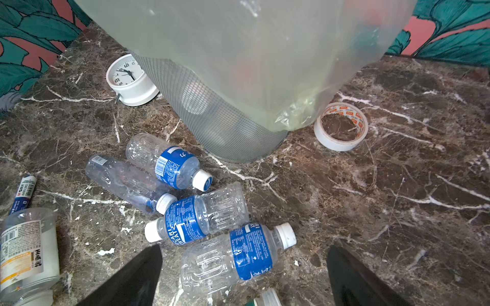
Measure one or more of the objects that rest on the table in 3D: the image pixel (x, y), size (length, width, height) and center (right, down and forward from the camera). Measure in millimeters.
- clear plastic bottle: [177, 167], [163, 58, 64], [-131, 25, 314] mm

